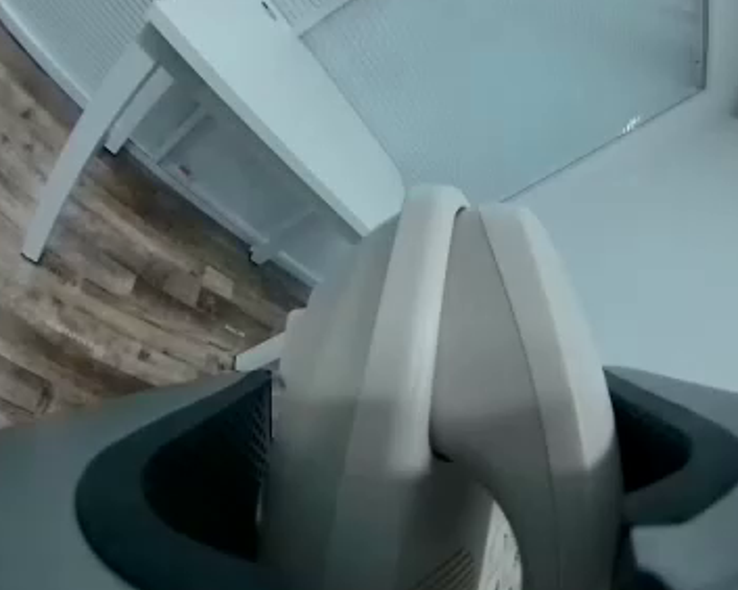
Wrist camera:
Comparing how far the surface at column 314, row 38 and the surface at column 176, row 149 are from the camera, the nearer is the surface at column 314, row 38.
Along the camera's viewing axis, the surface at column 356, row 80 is 89.4 centimeters out.
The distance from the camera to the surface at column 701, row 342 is 75.9 centimeters.
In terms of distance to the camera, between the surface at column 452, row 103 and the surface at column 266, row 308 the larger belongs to the surface at column 266, row 308.
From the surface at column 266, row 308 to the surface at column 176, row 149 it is 71.2 centimeters.
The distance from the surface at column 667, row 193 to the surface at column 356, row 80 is 136.6 centimeters.
